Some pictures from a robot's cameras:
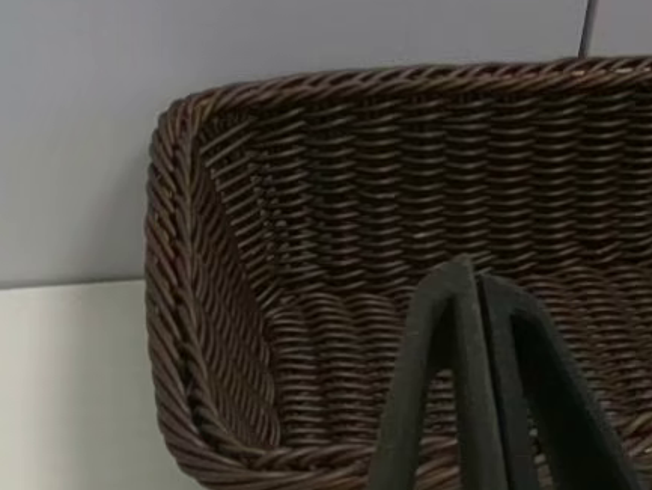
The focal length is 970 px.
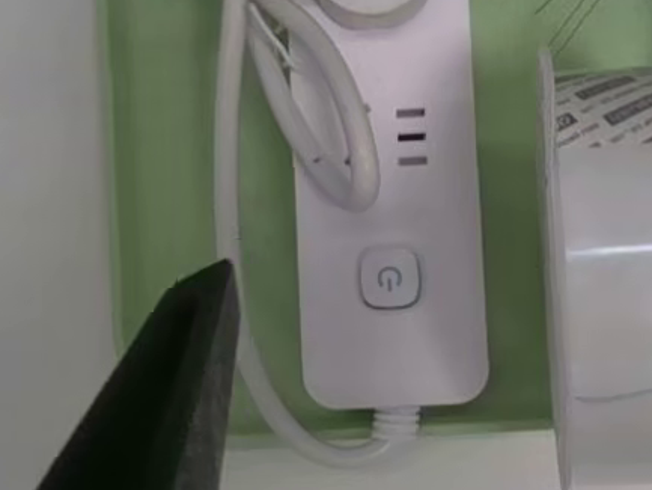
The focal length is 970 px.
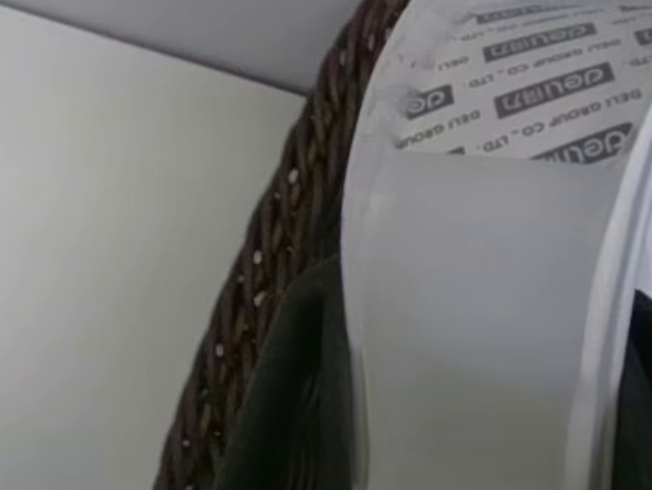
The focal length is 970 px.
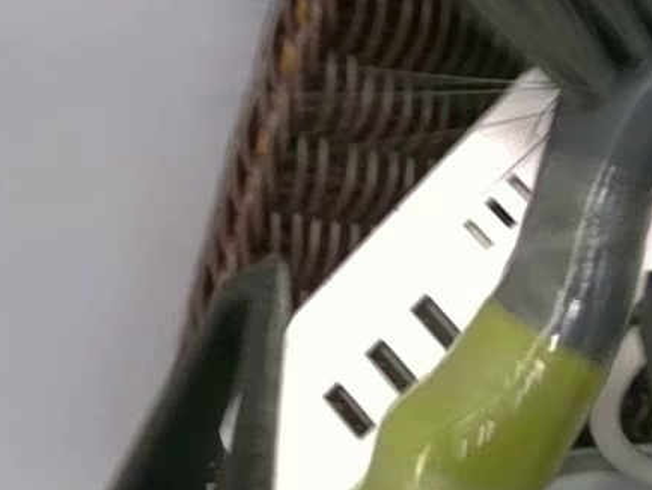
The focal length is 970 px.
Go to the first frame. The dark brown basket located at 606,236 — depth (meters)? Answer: 0.455 metres.
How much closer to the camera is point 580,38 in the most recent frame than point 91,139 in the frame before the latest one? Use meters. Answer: 0.241 metres.
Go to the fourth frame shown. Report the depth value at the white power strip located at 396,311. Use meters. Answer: 0.203 metres.
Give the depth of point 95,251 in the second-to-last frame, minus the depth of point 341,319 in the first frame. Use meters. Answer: -0.072 metres.
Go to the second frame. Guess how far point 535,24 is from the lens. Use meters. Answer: 0.286 metres.
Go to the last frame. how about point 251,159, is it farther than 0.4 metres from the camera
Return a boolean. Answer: False
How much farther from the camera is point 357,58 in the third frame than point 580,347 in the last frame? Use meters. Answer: 0.108 metres.
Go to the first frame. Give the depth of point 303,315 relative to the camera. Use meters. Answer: 0.440 metres.
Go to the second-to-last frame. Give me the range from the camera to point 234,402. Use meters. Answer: 0.221 metres.
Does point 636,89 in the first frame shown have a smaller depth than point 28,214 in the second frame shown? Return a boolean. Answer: False
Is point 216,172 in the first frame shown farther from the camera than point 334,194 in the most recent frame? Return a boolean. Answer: True
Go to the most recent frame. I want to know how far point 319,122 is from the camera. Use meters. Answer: 0.230 metres.
